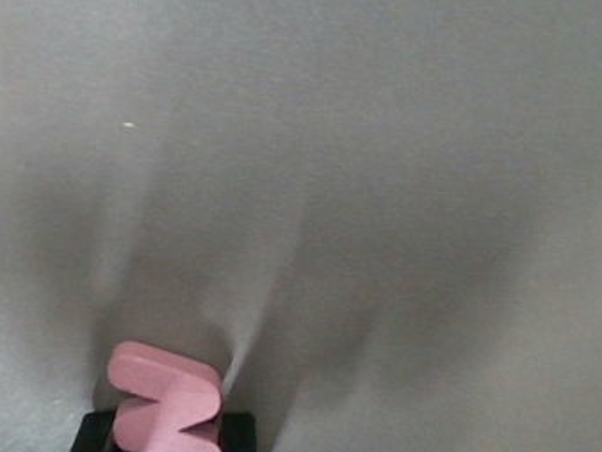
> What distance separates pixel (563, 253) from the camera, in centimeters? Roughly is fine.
16 cm.
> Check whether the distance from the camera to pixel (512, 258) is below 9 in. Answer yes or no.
Yes.
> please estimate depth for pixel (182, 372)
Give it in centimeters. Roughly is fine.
15 cm.
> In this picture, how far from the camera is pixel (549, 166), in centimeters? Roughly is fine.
16 cm.
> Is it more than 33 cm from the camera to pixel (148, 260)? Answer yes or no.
No.
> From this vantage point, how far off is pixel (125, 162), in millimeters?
147 mm.
